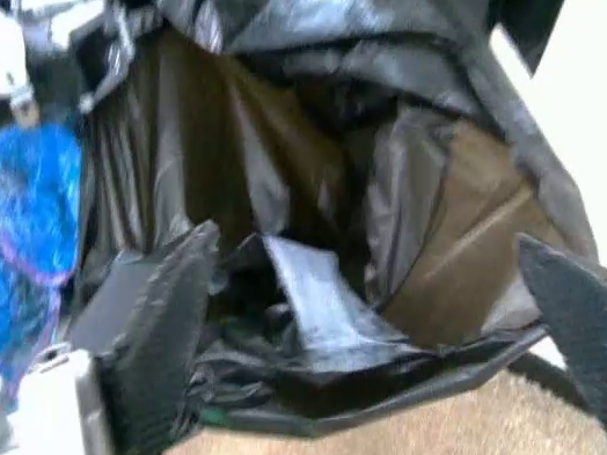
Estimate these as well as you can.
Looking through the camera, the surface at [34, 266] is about 62.5 cm away.
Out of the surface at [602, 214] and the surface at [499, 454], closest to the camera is the surface at [602, 214].
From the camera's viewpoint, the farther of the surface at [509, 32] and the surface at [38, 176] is the surface at [38, 176].
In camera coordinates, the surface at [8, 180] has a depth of 60.2 cm.
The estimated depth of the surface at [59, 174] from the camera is 62.0 cm.
